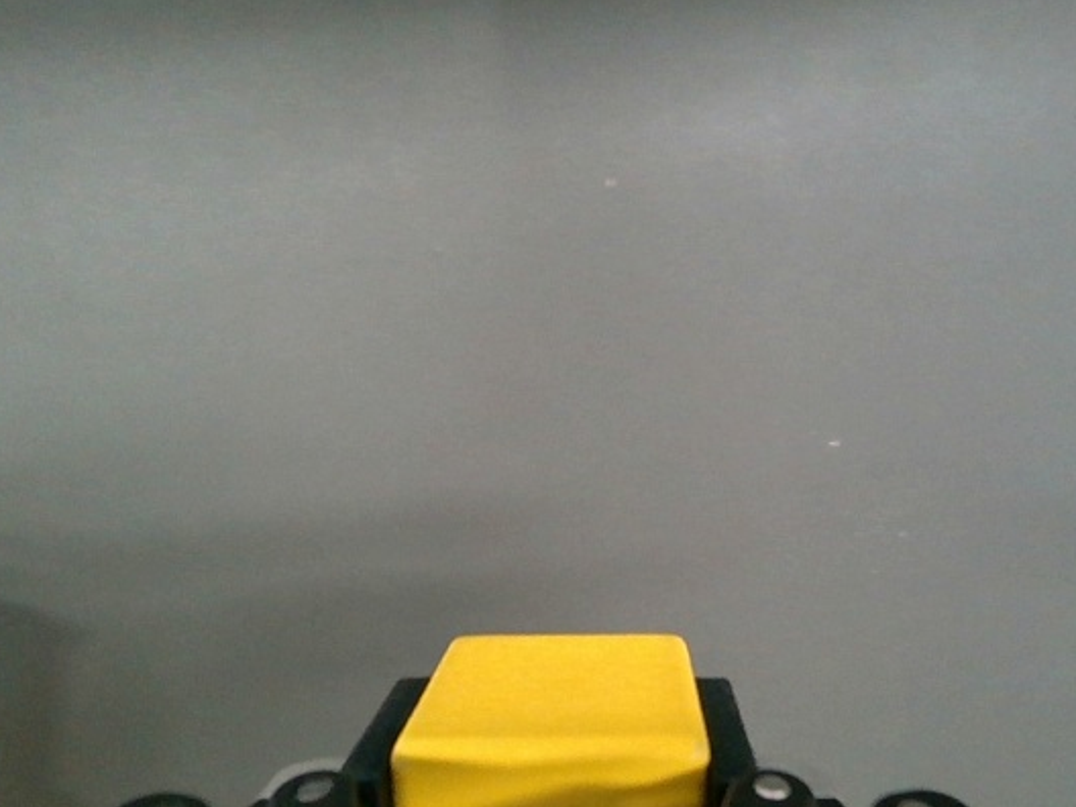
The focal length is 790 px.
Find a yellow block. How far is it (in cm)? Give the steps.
Pixel: (555, 752)
Edges: (396, 786), (704, 786)
Apparent size = 704 − 396 = 308 px
Real size ≈ 4.8 cm
Depth = focal length × real size / apparent size = 790 × 4.8 / 308 = 12.3 cm
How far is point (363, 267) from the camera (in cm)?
52.7
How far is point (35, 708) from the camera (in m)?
0.613
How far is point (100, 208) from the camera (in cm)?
52.1
